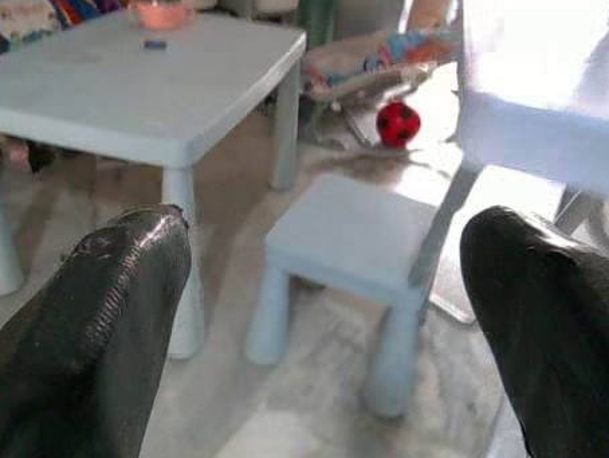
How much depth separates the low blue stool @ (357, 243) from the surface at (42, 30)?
38.8 cm
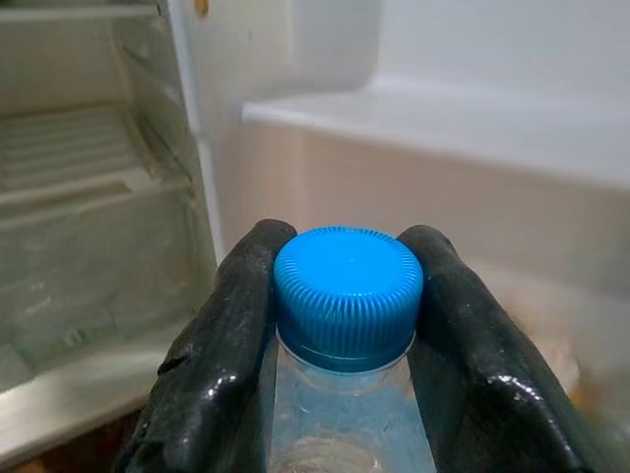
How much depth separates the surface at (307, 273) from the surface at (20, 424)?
36.8 cm
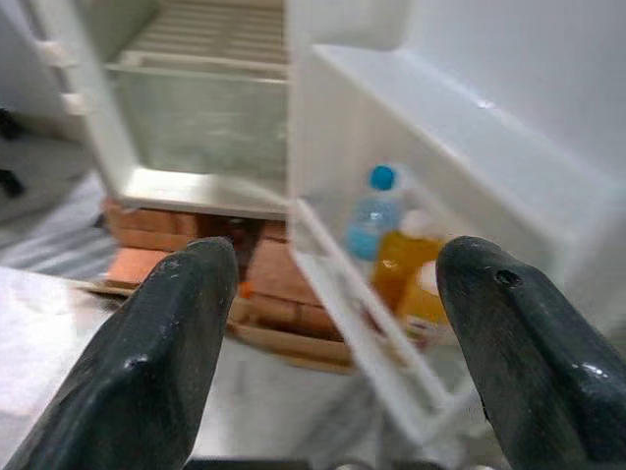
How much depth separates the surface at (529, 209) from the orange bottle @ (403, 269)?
19.5 cm
